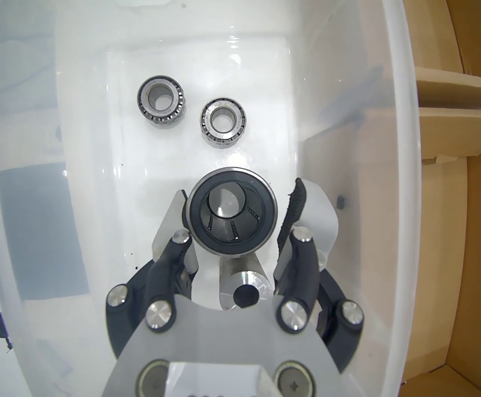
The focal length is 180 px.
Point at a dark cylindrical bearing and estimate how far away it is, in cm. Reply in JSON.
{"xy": [162, 87], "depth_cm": 14.4}
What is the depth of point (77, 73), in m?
0.151
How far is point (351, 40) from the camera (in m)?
0.095
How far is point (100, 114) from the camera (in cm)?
15.5
